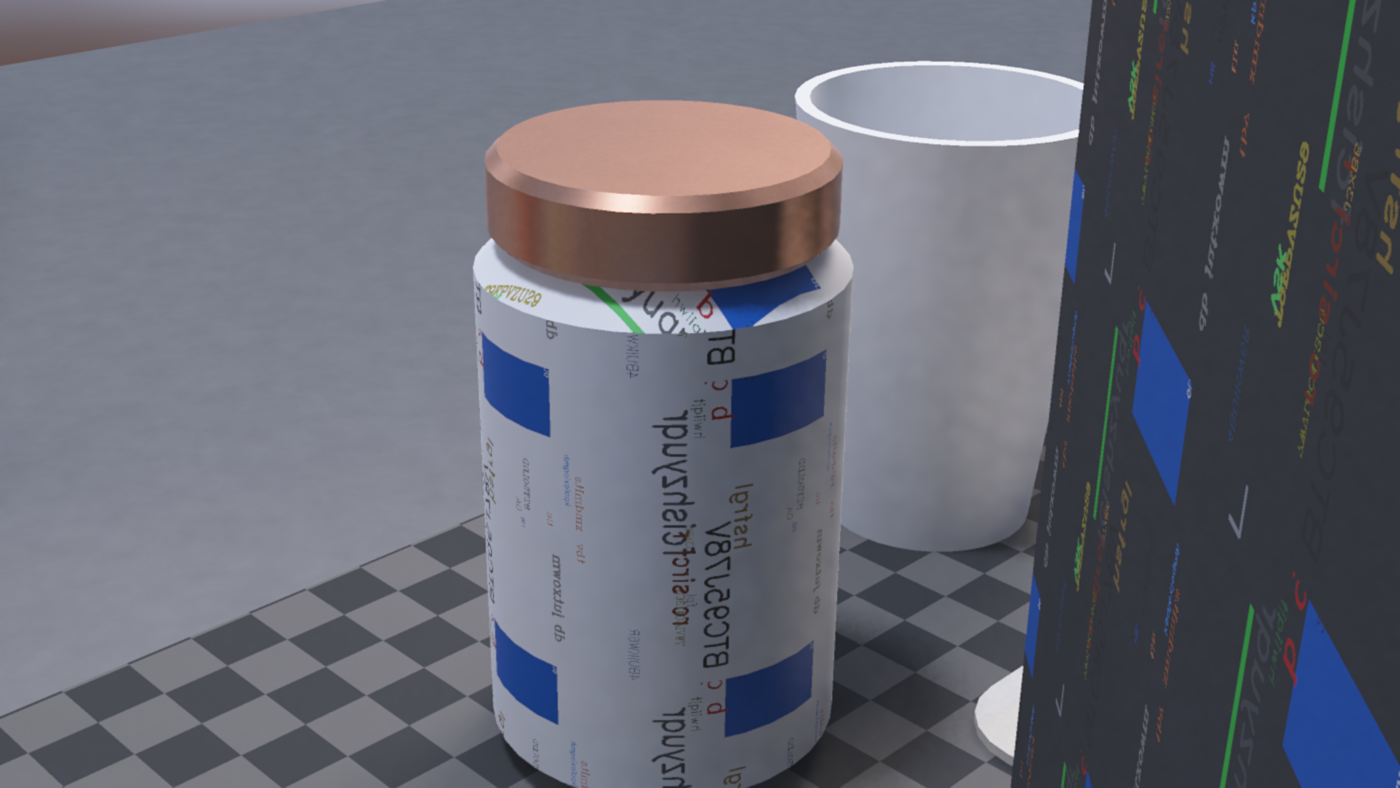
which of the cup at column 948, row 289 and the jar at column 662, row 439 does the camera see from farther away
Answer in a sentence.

Between the cup at column 948, row 289 and the jar at column 662, row 439, the one lying at greater depth is the cup.

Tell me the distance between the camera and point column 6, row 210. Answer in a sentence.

The image puts point column 6, row 210 at a depth of 138.4 inches.

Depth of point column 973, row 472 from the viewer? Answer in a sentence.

Point column 973, row 472 is at a depth of 14.8 inches.

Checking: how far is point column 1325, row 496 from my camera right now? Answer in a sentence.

From the lens, point column 1325, row 496 is about 5.6 inches away.

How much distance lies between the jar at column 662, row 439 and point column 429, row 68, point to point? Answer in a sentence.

The segment joining the jar at column 662, row 439 and point column 429, row 68 has a length of 176.4 inches.

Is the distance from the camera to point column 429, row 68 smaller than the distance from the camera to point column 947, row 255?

no

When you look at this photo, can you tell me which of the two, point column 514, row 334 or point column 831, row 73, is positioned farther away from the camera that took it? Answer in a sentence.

Comparing point column 831, row 73 and point column 514, row 334, the more distant object is point column 831, row 73.

